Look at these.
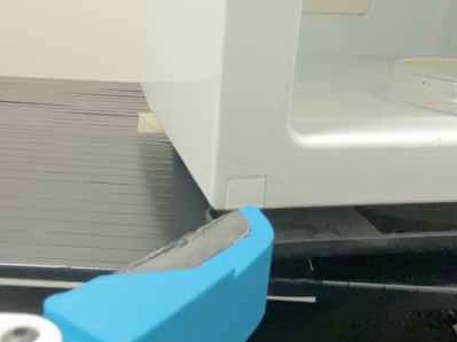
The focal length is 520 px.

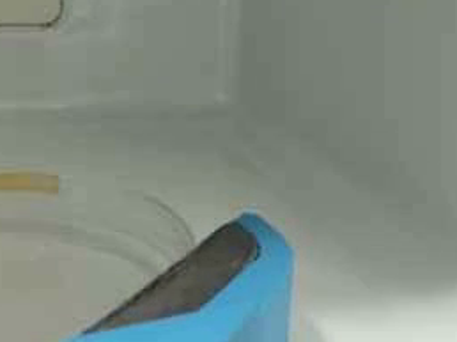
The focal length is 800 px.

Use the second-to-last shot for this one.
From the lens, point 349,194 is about 25.7cm away.
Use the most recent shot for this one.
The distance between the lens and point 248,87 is 33.0cm.
